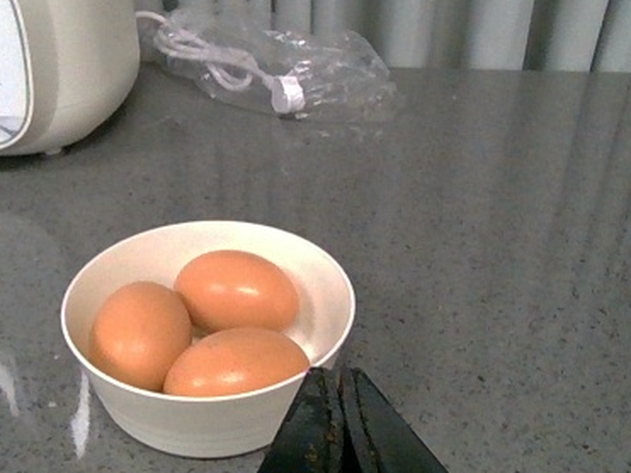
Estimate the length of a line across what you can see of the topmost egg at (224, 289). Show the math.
Physical size ≈ 5.2 cm
Endpoints: (177, 291), (295, 288)
Size in pixels = √((295 - 177)² + (291 - 288)²) = 118 px
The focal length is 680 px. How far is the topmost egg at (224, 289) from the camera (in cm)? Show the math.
Depth = focal length · physical size / size in pixels = 680 · 5.2 / 118 = 30.0 cm
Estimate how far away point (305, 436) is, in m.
0.082
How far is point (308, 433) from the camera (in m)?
0.083
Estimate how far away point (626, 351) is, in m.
0.321
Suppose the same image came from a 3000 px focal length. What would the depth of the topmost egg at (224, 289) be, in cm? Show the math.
Depth = focal length · physical size / size in pixels = 3000 · 5.2 / 118 = 132.2 cm
